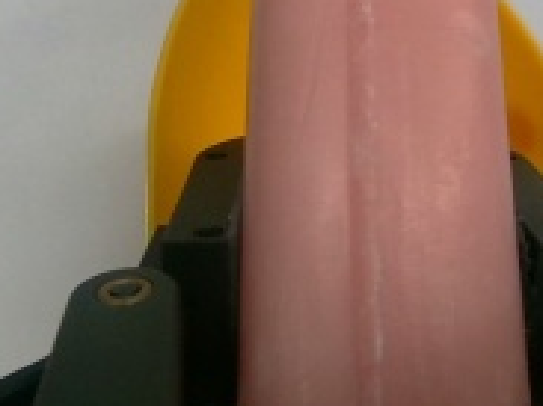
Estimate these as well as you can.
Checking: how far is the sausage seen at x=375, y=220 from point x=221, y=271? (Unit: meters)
About 0.021 metres.

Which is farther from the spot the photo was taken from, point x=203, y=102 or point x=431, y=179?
Point x=203, y=102.

